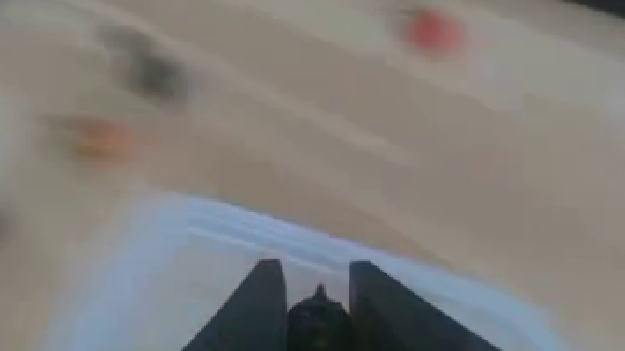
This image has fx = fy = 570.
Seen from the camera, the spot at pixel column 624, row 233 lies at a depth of 29 centimeters.
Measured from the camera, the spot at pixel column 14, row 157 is 35 centimeters away.
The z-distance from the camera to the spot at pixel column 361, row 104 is 35 centimeters.
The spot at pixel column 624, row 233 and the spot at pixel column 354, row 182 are 14 centimeters apart.
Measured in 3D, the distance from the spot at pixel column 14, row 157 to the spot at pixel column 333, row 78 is 21 centimeters.
